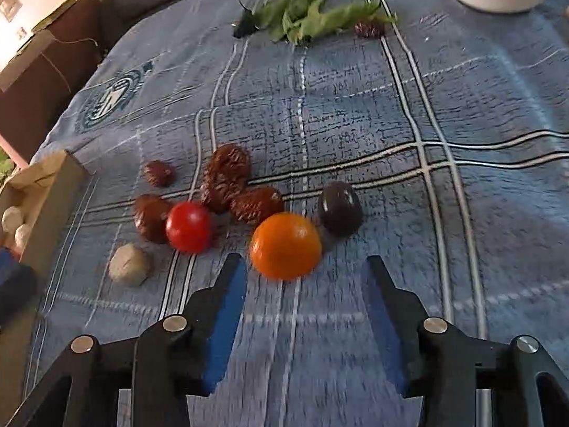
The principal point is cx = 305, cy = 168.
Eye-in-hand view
> Identify the dark plum and give its position relative to the camera as x, y, z in cm, using the axes x right, y down, z forward.
[1.8, 1.4, 15.1]
